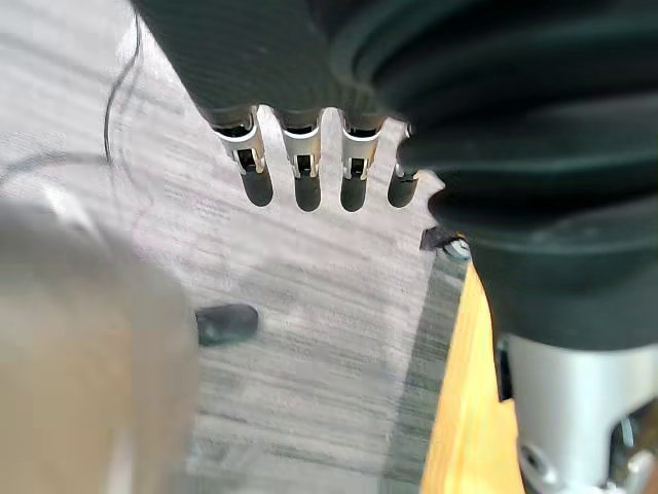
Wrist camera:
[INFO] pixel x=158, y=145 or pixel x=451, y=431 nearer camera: pixel x=451, y=431
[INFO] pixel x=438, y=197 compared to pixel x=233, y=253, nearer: pixel x=438, y=197
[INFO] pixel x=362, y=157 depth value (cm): 15
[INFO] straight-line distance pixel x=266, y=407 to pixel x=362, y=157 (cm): 49
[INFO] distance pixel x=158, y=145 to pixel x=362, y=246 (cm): 40
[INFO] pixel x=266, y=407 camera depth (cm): 52
